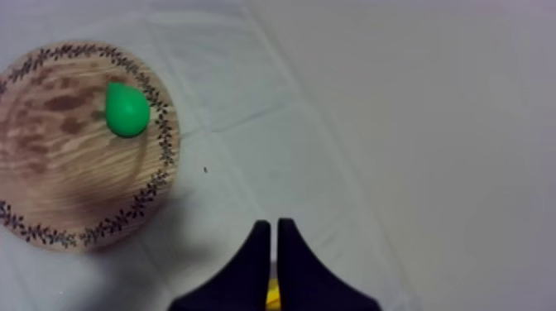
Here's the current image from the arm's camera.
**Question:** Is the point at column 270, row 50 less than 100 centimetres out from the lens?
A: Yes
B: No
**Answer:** A

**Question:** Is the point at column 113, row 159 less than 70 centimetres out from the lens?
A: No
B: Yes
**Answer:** B

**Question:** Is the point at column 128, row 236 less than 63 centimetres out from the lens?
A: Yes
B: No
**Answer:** A

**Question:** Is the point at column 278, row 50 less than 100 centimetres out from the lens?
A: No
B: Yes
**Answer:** B

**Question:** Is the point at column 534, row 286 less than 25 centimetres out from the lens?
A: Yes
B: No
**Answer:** B

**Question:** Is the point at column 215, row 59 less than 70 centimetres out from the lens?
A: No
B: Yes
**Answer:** B

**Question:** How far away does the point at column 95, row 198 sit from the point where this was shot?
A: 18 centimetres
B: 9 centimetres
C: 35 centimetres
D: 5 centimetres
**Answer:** C

